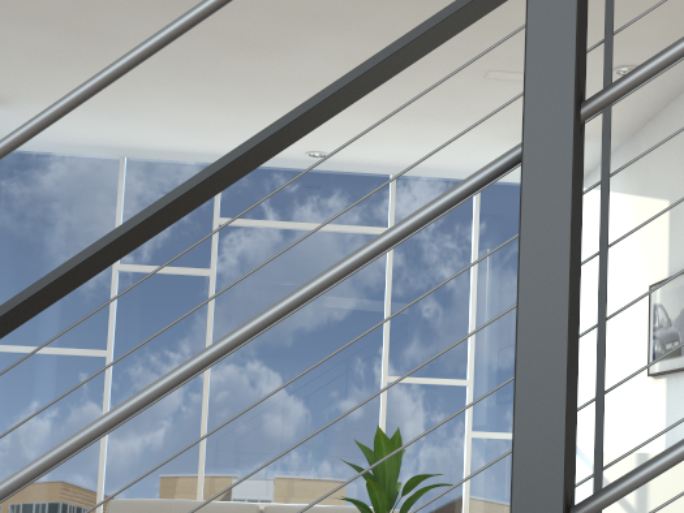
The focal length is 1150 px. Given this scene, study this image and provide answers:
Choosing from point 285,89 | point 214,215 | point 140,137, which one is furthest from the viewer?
point 214,215

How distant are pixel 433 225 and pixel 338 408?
1200 millimetres

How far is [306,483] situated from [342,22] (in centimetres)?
300

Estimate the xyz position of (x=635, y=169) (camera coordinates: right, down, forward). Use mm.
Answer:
(1431, -422, 5617)

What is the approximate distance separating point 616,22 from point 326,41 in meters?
1.13

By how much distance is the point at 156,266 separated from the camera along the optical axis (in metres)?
6.60

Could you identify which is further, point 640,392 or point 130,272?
point 130,272

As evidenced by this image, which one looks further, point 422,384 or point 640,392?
point 422,384

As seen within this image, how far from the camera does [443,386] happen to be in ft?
21.7

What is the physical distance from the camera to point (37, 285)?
1.15 m

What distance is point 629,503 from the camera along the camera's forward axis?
433 centimetres

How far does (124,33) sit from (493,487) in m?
3.36

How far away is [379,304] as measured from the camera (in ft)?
21.9

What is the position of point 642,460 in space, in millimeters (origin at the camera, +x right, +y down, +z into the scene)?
(1118, 756, 4211)

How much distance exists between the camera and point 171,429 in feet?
21.3

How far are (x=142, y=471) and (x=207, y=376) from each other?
0.64 meters

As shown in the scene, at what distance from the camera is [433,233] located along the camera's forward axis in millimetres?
6751

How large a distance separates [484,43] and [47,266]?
314 cm

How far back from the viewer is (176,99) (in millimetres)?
5515

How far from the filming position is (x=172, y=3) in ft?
14.2

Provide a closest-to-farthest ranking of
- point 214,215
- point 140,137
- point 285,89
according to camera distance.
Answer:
point 285,89 < point 140,137 < point 214,215

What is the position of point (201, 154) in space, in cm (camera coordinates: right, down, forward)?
(-78, -57, 652)

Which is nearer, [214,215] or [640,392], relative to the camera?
[640,392]
